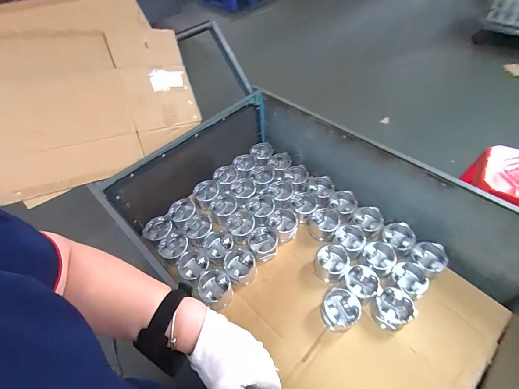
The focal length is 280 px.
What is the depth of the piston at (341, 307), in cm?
82.4
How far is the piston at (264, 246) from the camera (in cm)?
97.4
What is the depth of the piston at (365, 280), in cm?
86.8
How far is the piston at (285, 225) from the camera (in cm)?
100.6
